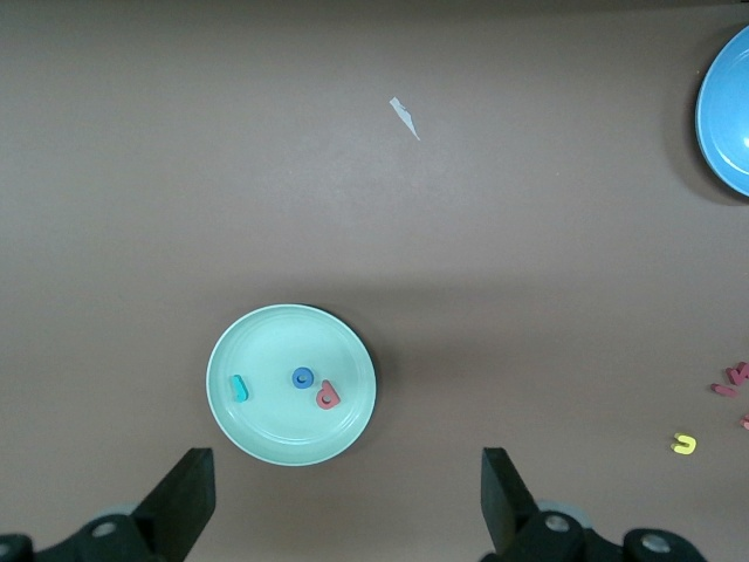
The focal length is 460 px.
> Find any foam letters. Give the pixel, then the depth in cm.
(302, 378), 54.8 cm
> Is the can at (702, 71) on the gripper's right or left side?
I don't see any can in this image.
